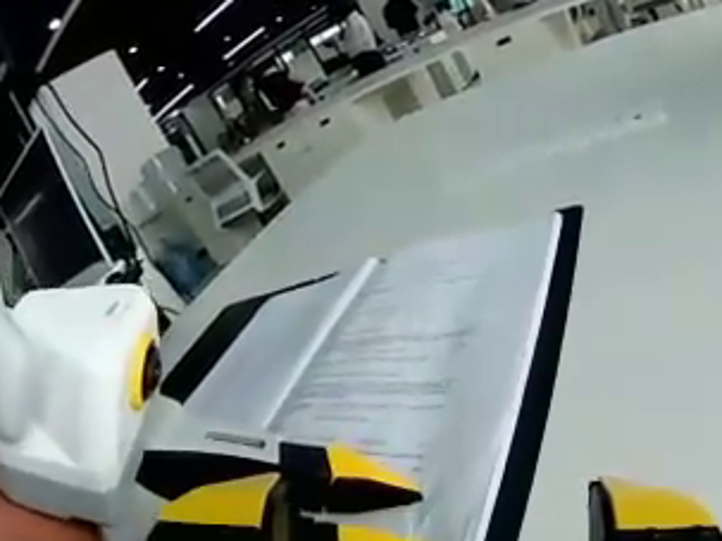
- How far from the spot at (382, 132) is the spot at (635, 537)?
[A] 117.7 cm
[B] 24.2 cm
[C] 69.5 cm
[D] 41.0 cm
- A
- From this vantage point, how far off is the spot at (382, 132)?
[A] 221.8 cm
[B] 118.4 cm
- B
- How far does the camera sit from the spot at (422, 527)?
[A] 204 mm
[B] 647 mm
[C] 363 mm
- A
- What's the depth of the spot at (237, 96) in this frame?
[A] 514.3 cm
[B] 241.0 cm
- A
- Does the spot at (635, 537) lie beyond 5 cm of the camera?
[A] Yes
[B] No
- A
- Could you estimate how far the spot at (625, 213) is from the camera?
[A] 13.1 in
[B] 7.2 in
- A
